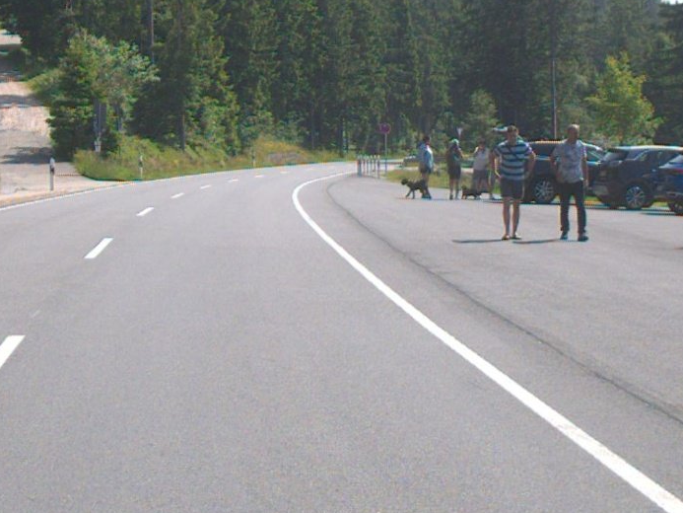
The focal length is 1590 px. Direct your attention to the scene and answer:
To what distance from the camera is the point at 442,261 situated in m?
20.4

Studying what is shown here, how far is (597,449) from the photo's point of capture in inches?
323

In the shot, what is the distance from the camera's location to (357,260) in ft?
66.5

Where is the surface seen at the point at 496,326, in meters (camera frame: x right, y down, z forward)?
(1.28, 0.54, 13.52)

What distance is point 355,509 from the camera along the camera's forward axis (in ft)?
22.2

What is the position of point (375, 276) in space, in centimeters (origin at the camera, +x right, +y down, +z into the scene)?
(36, 21, 1806)

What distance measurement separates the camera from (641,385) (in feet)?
34.1

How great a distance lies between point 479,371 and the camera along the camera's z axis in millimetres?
10782

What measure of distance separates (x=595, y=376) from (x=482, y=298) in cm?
499

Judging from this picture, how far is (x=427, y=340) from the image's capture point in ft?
40.7

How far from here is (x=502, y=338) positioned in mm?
12661

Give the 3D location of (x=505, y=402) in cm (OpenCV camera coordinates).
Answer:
(97, 82, 971)

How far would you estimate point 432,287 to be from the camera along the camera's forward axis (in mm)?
16805
